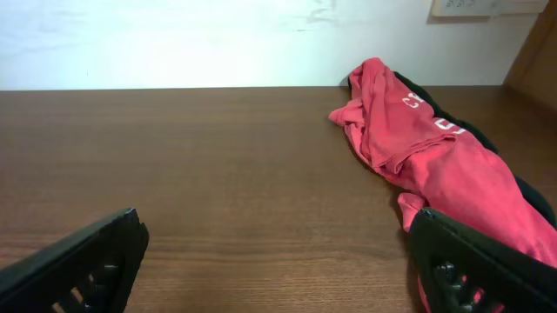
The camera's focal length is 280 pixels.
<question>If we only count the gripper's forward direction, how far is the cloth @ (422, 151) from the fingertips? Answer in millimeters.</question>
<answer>239 mm.</answer>
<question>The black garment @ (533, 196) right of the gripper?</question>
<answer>Yes.</answer>
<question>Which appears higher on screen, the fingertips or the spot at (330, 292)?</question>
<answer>The fingertips.</answer>
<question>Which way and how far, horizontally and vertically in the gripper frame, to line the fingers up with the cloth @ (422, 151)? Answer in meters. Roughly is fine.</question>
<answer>Right: 0.17 m, down: 0.07 m.</answer>
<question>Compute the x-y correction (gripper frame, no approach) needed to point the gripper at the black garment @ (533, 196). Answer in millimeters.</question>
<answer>Right: 278 mm, down: 95 mm.</answer>
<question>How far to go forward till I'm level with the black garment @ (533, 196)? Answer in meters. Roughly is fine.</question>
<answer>0.19 m.</answer>
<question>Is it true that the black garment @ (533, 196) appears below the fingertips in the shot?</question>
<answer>No.</answer>
